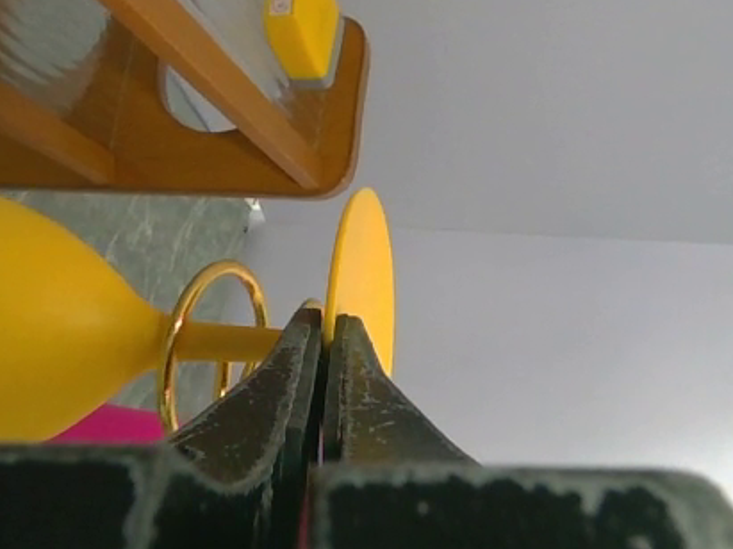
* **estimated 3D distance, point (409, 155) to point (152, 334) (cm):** 67.4
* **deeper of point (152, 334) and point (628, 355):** point (628, 355)
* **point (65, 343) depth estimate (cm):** 16.1
